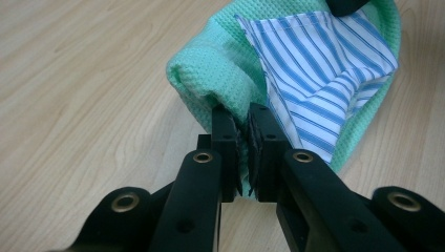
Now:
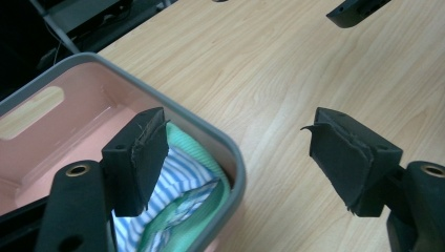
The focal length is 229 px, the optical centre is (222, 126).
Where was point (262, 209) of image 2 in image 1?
out of view
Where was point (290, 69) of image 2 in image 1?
[174, 96]
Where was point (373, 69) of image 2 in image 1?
hidden
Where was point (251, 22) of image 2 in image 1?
[119, 14]
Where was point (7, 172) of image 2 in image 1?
out of view
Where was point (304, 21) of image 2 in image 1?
[196, 11]
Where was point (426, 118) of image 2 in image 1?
[363, 167]
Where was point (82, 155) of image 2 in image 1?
out of view
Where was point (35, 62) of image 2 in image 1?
out of view
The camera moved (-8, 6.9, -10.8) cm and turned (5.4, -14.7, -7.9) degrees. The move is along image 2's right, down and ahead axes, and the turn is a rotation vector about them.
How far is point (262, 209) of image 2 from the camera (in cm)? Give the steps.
In image 1: out of view, so can't triangulate
Depth by eye ~ 21.7 cm
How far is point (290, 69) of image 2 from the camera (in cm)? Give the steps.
In image 1: (174, 96)
Lens distortion: small
Corrected for the turn = (174, 96) rotated by (-5.4, 14.7, 7.9) degrees = (236, 116)
Parallax in x = 236 - 290 = -54 px
Pixels from centre = 236 - 222 = 14 px
Depth = (focal length * move right - pixels from centre * move ahead) / parallax = (229 * (-8) - 14 * (-10.8)) / (-54) = (-1832 - (-151.2)) / (-54) = -1680.8 / (-54) = 31.1 cm
